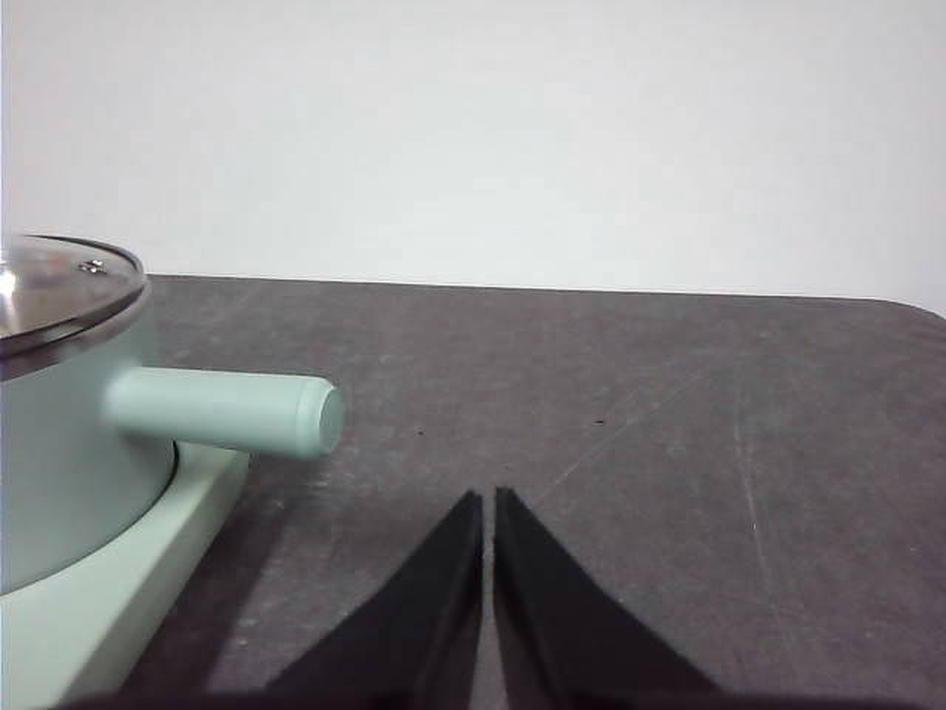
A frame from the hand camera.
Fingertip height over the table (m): 0.16
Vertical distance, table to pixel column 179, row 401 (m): 0.12
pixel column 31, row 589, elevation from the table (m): 0.06
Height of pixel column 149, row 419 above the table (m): 0.11
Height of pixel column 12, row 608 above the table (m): 0.06
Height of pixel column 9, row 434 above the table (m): 0.12
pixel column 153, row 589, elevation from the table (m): 0.05
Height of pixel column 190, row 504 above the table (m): 0.06
